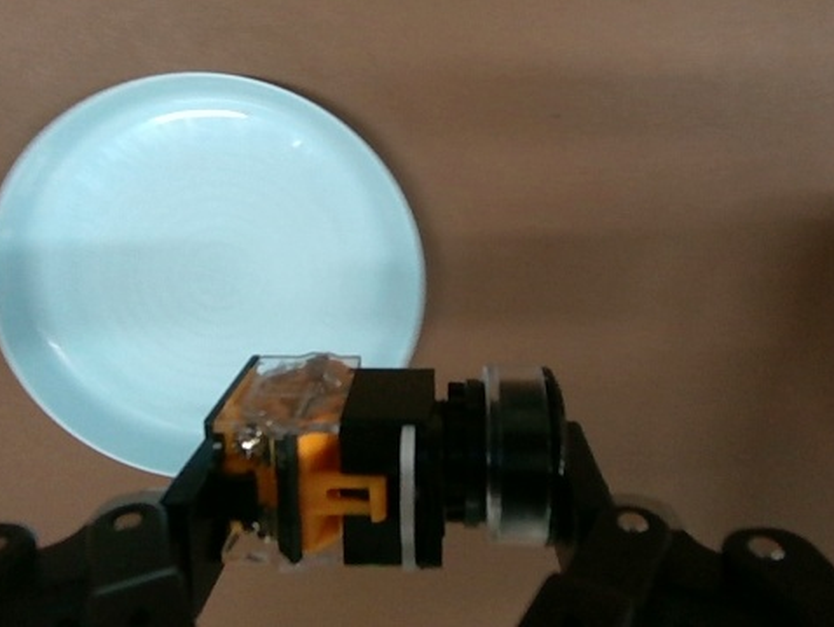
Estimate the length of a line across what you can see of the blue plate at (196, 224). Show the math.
Real span ≈ 18.3 cm
Edges: (2, 345), (385, 167)
Apparent span = √((385 − 2)² + (345 − 167)²) = 422 px
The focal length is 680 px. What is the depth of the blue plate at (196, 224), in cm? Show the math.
Distance = focal length × real span / apparent span = 680 × 18.3 / 422 = 29.5 cm
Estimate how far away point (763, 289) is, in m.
0.346
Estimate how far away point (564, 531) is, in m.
0.132
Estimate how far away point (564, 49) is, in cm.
31.0
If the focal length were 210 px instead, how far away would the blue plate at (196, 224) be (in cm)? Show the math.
Distance = focal length × real span / apparent span = 210 × 18.3 / 422 = 9.1 cm
